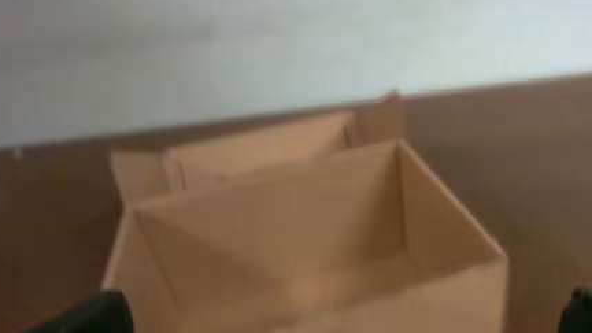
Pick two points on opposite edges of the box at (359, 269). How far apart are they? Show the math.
Real size ≈ 19.8 cm
Endpoints: (107, 269), (506, 269)
Apparent size = 506 - 107 = 399 px
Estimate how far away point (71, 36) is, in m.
0.575
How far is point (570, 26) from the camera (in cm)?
59.3
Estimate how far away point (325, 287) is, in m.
0.340
